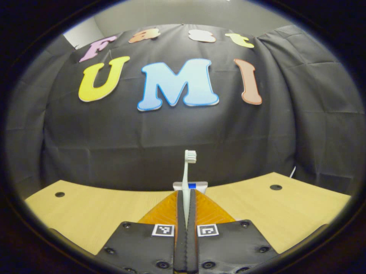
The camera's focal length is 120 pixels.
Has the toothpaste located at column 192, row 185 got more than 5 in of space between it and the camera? yes
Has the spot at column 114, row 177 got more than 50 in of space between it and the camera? no
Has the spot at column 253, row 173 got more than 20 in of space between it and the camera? yes
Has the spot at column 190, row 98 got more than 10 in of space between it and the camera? yes
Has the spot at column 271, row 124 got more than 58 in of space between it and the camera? no
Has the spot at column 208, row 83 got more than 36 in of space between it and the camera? no
